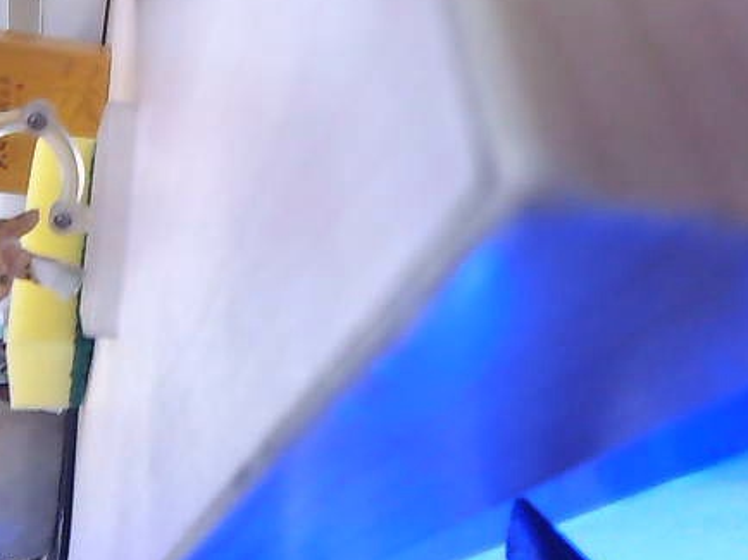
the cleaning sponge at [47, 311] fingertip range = 8.6 inches
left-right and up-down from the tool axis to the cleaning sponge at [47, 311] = left: 3.2 inches; down: 4.3 inches
